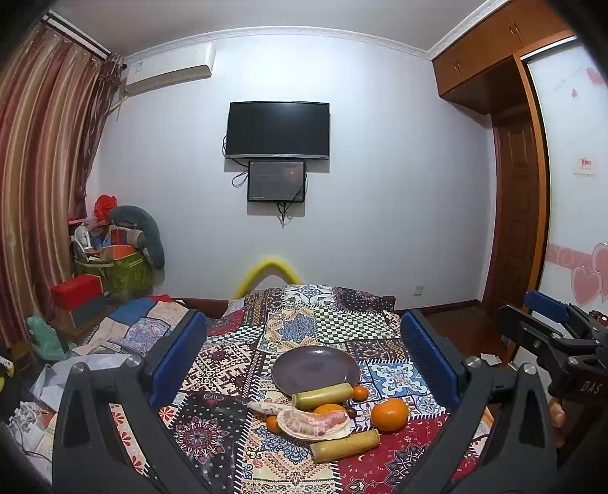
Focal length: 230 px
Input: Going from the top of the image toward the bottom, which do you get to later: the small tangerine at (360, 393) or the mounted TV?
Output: the small tangerine
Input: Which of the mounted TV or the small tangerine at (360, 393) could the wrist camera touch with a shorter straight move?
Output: the small tangerine
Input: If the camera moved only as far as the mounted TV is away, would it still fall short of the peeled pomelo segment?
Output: no
